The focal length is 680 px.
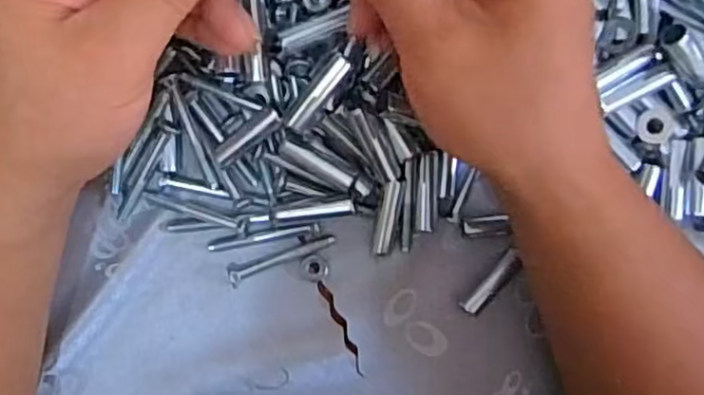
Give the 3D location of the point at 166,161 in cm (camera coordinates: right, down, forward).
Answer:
(-9.1, -1.7, 32.8)

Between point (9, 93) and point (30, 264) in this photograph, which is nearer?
point (9, 93)

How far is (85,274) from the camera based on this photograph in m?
0.330

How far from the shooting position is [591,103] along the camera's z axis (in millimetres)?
257

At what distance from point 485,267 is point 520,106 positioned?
128mm

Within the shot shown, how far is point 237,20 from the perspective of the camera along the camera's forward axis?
0.263 metres

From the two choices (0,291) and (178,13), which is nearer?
(178,13)

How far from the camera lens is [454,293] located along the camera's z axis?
0.350 m

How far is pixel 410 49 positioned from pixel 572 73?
0.055 metres

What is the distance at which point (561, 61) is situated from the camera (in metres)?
0.242

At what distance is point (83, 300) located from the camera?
32.9 centimetres

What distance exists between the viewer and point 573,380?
1.077 ft

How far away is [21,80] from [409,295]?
20.9cm

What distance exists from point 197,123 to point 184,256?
6.6 cm

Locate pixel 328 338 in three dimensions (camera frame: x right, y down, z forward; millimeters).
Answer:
(-12, 72, 342)

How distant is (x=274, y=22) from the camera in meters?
0.311

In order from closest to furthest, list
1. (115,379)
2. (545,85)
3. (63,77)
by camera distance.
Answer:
(63,77), (545,85), (115,379)

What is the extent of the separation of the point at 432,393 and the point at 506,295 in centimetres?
6.3

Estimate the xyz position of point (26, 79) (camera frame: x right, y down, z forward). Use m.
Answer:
(-0.108, -0.039, 0.219)

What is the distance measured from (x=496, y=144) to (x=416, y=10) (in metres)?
0.054

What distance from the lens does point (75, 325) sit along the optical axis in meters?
0.328

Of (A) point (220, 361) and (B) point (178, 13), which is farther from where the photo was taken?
(A) point (220, 361)

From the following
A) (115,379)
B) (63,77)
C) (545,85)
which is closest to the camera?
(63,77)
